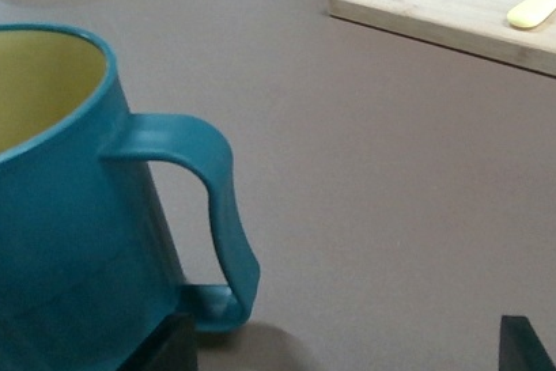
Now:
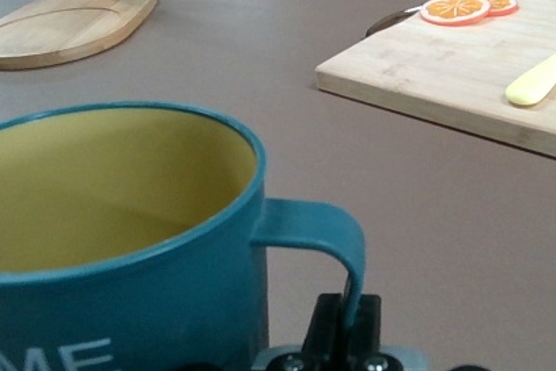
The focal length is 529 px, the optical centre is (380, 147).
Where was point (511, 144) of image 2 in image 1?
[511, 64]
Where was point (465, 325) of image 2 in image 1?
[467, 203]
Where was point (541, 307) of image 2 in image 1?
[534, 191]
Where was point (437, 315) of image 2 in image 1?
[442, 196]
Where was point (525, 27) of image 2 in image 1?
out of view
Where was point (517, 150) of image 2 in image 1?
[516, 68]
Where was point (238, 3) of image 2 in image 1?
out of view
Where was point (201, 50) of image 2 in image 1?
out of view
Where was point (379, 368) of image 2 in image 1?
on the gripper
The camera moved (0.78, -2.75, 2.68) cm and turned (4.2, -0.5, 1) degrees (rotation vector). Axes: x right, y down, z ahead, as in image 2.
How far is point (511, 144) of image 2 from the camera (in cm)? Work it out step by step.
In image 1: (511, 64)
Lens distortion: small
Without the rotation = (511, 64) rotated by (-4.2, 0.5, -1) degrees = (514, 101)
Parallax in y = 101 - 144 = -43 px
Pixels from centre = 101 - 147 = -46 px
Depth = (focal length · move down - pixels from centre · move ahead) / parallax = (529 · (-2.75) - (-46) · 2.68) / (-43) = (-1454.75 - (-123.28)) / (-43) = -1331.47 / (-43) = 31.0 cm
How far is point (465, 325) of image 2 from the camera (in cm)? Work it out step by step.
In image 1: (467, 203)
Lens distortion: small
Without the rotation = (467, 203) rotated by (-4.2, 0.5, -1) degrees = (474, 241)
Parallax in y = 241 - 325 = -84 px
Pixels from centre = 241 - 147 = 94 px
Depth = (focal length · move down - pixels from centre · move ahead) / parallax = (529 · (-2.75) - 94 · 2.68) / (-84) = (-1454.75 - 251.92) / (-84) = -1706.67 / (-84) = 20.3 cm
